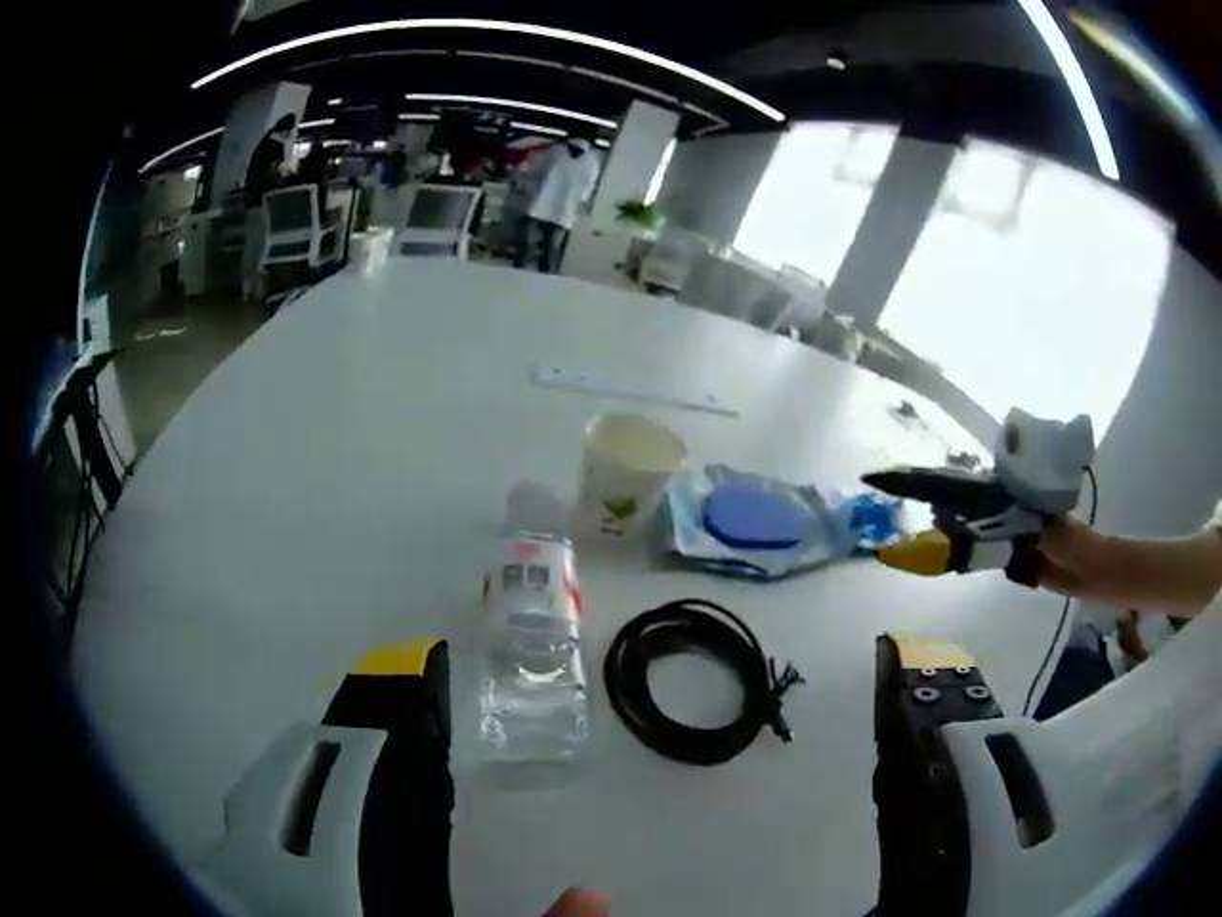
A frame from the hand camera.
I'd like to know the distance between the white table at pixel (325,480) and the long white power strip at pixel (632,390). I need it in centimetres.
approximately 38.0 cm

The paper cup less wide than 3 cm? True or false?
false

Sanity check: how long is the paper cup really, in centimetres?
approximately 8.9 cm

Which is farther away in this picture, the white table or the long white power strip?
the long white power strip

